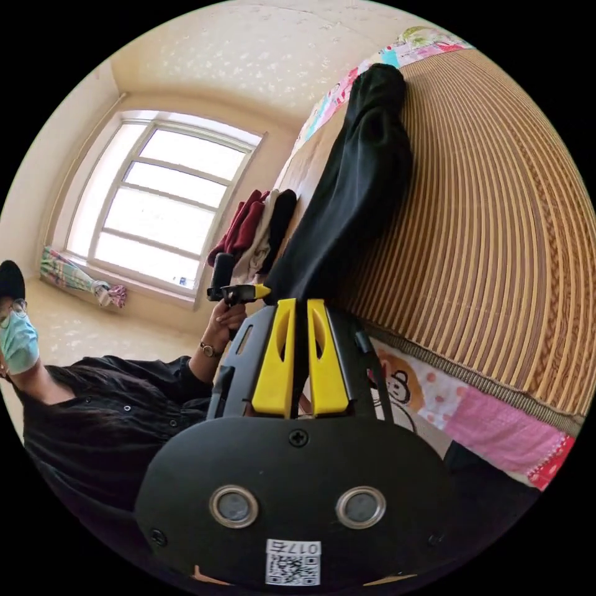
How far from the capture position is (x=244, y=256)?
498 mm

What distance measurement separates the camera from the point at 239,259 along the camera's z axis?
0.503 metres

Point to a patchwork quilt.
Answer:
(471, 415)

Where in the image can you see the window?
(161,204)
